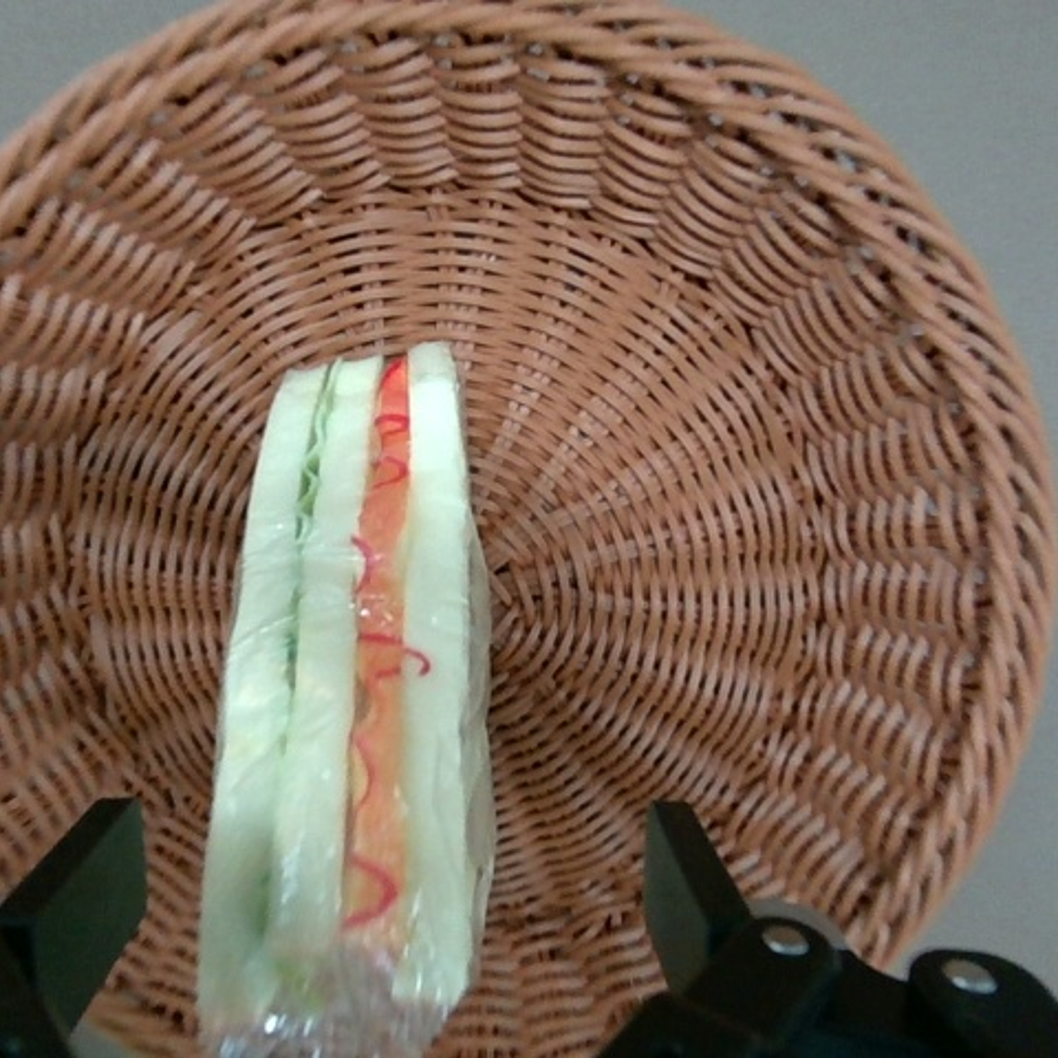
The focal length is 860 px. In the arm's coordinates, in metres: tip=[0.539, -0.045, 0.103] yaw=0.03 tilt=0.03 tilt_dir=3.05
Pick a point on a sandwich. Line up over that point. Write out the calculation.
Sandwich: at (351, 730)
Going straight down, the gripper lands at: (401, 814)
Offset right in the image ≈ -0.009 m
Offset up in the image ≈ 0.016 m
Image right, in the arm's axes = (cos(yaw), sin(yaw)) = (cos(0.03), sin(0.03)) = (1.000, 0.030)
Image up, in the arm's axes = (-sin(yaw), cos(yaw)) = (-0.030, 1.000)
Move = offset right × image right + offset up × image up = -0.009 × (1.000, 0.030) + 0.016 × (-0.030, 1.000) = (-0.009, 0.016) m
Target = tip + move = (0.539, -0.045) + (-0.009, 0.016) = (0.530, -0.029) m
Distance to move = √((-0.009)² + 0.016²) = 0.018 m
Lined up before the move (within 0.02 m)? 0.018 < 0.02, so yes
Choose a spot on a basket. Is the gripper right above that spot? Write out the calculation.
Basket: at (746, 441)
Going straight down, the gripper lands at: (401, 814)
Offset right in the image ≈ 0.089 m
Offset up in the image ≈ 0.065 m
Image right, in the arm's axes = (cos(yaw), sin(yaw)) = (cos(0.03), sin(0.03)) = (1.000, 0.030)
Image up, in the arm's axes = (-sin(yaw), cos(yaw)) = (-0.030, 1.000)
Move = offset right × image right + offset up × image up = 0.089 × (1.000, 0.030) + 0.065 × (-0.030, 1.000) = (0.087, 0.068) m
Target = tip + move = (0.539, -0.045) + (0.087, 0.068) = (0.626, 0.023) m
Distance to move = √(0.087² + 0.068²) = 0.110 m
Lined up (within 0.02 m)? 0.110 ≥ 0.02, so no
